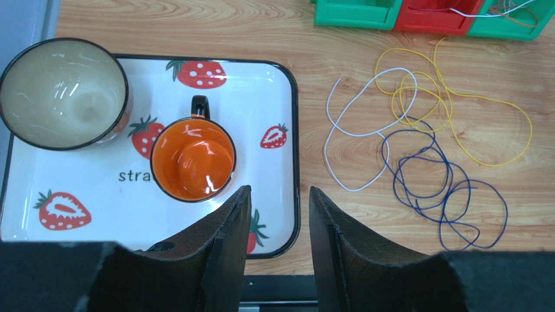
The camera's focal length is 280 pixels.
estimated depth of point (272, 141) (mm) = 390
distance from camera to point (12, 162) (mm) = 346
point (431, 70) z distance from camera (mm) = 445
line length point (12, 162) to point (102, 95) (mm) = 134
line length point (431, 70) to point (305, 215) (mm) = 306
